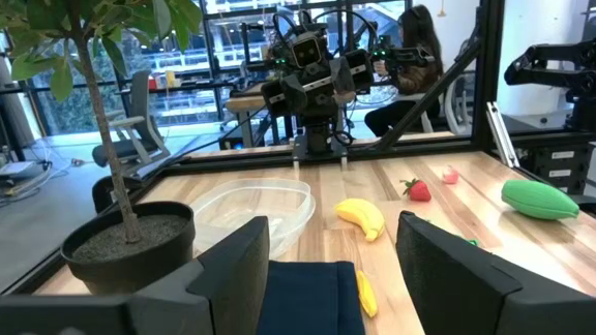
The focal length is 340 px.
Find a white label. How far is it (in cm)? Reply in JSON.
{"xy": [559, 155], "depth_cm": 73.5}
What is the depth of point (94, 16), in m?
0.263
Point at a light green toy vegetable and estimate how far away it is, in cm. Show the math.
Location: (540, 202)
Endpoints: (536, 217), (544, 184)
Size in pixels = √((544 - 536)² + (217 - 184)²) = 34 px
Actual size ≈ 4.7 cm
Depth = focal length · actual size / size in pixels = 340 · 4.7 / 34 = 47.0 cm
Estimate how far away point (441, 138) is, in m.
0.806
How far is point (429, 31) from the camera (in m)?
2.158
